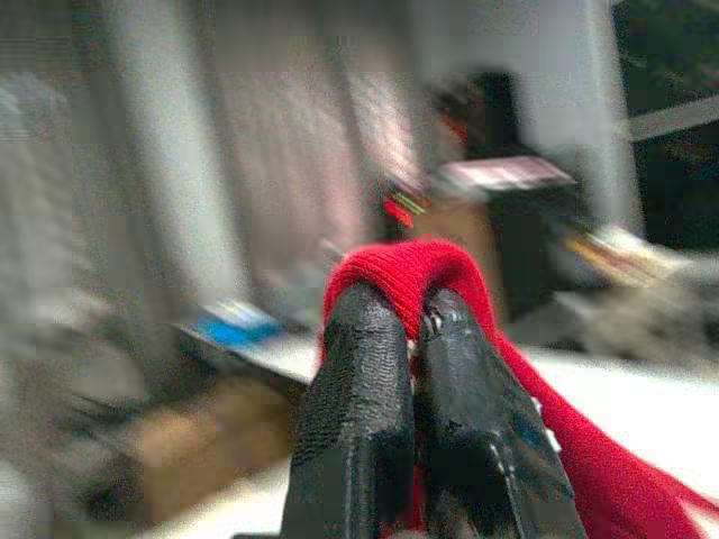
Looking at the spot at [474, 290] and the spot at [445, 416], the camera sits closer to the spot at [445, 416].
Looking through the camera, the spot at [356, 394] is about 6 cm away.
Seen from the camera, the spot at [417, 510] lies at a depth of 7 cm.
By my estimate, the spot at [456, 290] is 9 cm from the camera.
Depth-wise, of the spot at [471, 286] and the spot at [497, 366], the nearer is the spot at [497, 366].
A string stretched from the spot at [471, 286] to the spot at [356, 394] would measure 4 cm.
The distance separating the spot at [417, 510] and the spot at [456, 290] is roughly 4 cm.
The direct distance between the spot at [474, 290] and the spot at [497, 366] works out to 3 cm.
